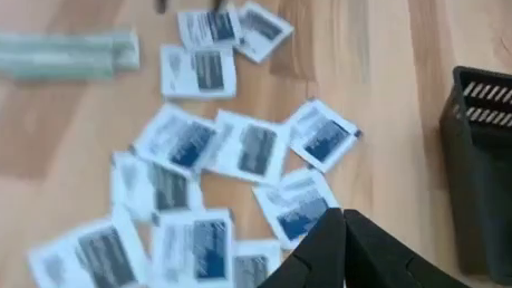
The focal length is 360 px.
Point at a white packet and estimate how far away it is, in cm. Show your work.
Position in the image: (267, 29)
Edge pixels: (240, 21), (277, 46)
Size in pixels = sqrt((277 - 240)**2 + (46 - 21)**2) = 45 px
Actual size ~ 4.0 cm
Depth = focal length * actual size / size in pixels = 360 * 4.0 / 45 = 32.0 cm
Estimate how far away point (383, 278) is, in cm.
6.6
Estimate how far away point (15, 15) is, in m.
0.279
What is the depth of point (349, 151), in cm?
28.0
